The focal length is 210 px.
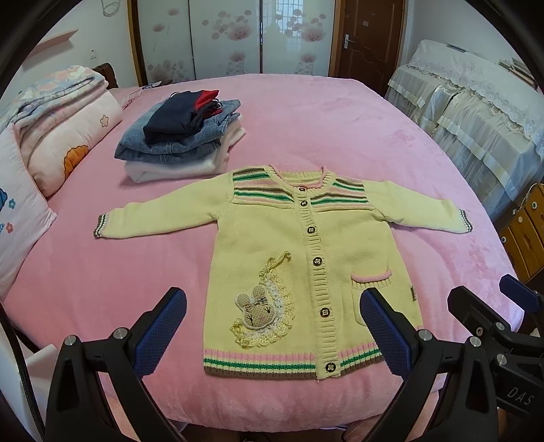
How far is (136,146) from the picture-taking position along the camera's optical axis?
35.9 cm

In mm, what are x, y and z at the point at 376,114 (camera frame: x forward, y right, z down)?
(699, 441, -491)

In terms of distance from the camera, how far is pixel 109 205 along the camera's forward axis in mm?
378

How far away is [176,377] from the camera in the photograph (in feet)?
0.633

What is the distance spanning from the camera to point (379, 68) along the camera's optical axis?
1.821 meters

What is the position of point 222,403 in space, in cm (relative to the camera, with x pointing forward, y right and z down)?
(18.0, -5.8, 20.4)

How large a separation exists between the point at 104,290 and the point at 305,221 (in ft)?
1.182

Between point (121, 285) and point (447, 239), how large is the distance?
61.3 centimetres

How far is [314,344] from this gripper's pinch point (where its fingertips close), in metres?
0.146

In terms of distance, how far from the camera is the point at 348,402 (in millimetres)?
178

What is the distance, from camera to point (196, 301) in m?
0.262

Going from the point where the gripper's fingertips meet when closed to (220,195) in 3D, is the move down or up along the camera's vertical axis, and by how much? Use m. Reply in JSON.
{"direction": "up", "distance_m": 0.099}

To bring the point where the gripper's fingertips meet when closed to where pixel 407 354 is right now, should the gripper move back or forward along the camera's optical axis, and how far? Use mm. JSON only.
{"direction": "back", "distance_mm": 75}

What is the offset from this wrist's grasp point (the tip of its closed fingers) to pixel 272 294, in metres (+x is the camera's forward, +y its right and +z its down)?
(0.131, 0.001, 0.048)

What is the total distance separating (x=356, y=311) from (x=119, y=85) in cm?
234.2

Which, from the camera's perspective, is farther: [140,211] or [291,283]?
[140,211]

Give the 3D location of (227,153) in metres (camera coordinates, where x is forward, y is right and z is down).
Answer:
(0.476, -0.106, -0.188)

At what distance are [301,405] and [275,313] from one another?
125 millimetres

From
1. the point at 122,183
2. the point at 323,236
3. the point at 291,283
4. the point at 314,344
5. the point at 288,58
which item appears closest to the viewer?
the point at 314,344

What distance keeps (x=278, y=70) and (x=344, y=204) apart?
6.440ft

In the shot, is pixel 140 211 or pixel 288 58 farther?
pixel 288 58

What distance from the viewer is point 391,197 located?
1.223 feet

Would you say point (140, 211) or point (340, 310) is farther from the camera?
point (140, 211)

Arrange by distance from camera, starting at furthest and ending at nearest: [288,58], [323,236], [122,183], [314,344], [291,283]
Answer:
1. [288,58]
2. [122,183]
3. [323,236]
4. [291,283]
5. [314,344]

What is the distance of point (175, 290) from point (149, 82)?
2577 mm

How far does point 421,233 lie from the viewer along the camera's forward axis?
333mm

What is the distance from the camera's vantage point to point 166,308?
84 millimetres
